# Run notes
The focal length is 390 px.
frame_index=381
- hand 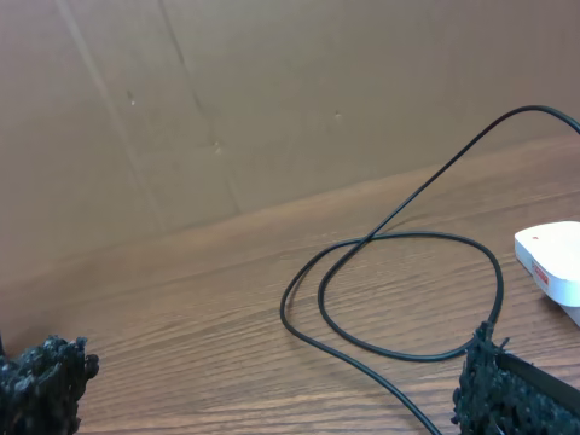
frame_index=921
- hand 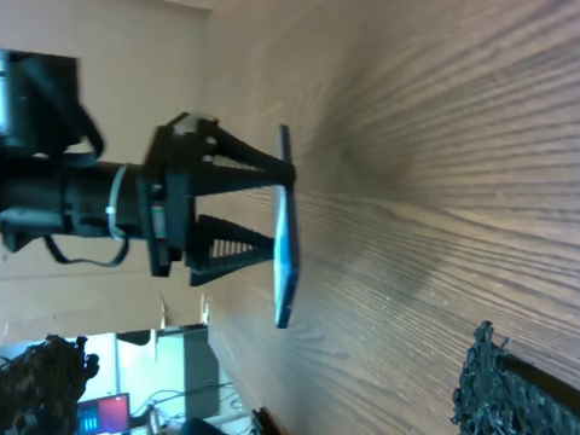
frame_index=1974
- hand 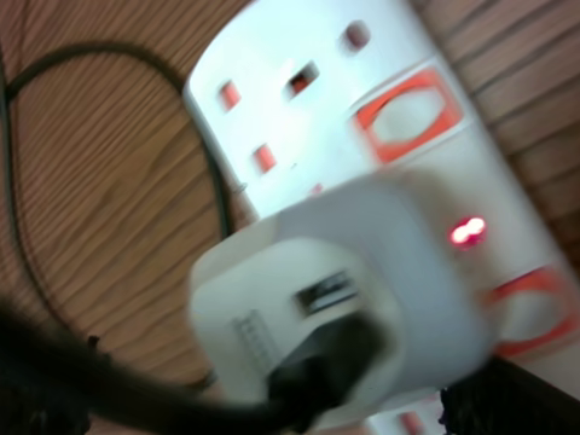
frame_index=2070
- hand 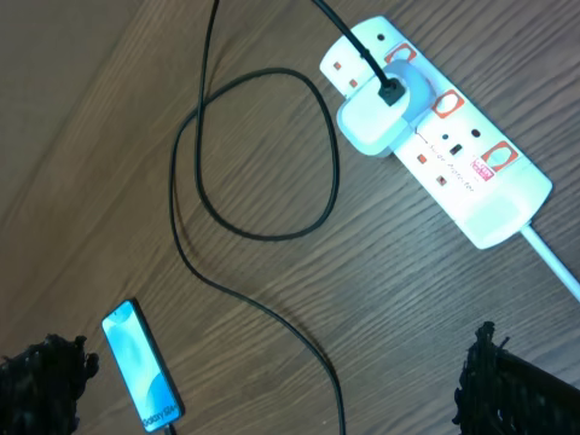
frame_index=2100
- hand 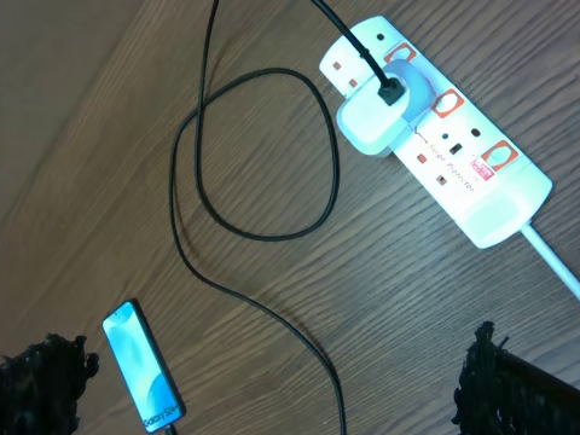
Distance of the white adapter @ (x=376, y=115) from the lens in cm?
28.7 cm
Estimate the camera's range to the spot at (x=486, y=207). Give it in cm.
28.3 cm
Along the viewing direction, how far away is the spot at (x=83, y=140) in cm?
54.3 cm
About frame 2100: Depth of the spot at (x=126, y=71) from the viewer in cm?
49.6 cm
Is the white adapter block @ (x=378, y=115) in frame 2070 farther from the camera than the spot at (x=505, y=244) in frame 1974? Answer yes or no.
yes
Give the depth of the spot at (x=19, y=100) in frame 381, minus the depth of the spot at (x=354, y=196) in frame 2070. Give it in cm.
24.1 cm
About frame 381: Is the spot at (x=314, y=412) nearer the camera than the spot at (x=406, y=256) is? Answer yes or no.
yes
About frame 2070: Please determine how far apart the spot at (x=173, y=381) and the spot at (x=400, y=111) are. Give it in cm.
40.1 cm
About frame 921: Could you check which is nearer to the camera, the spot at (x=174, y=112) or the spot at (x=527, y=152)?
the spot at (x=527, y=152)
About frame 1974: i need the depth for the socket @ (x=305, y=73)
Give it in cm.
10.4 cm
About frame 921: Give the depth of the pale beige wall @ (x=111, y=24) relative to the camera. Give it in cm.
83.5 cm
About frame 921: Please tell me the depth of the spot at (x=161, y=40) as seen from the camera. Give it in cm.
88.8 cm
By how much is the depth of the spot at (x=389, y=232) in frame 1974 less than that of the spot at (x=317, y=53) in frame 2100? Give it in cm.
29.9 cm
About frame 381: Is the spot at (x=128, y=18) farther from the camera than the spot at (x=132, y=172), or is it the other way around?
the spot at (x=132, y=172)
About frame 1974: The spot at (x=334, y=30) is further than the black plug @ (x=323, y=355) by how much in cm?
3.9 cm
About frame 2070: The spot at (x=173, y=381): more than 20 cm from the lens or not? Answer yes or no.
yes
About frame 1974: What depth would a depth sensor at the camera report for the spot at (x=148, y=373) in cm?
20.9 cm
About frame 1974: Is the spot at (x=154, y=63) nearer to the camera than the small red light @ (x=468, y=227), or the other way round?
the small red light @ (x=468, y=227)
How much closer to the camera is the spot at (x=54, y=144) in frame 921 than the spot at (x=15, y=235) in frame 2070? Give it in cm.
38.6 cm
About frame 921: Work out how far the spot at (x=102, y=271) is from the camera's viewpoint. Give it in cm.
94.9 cm
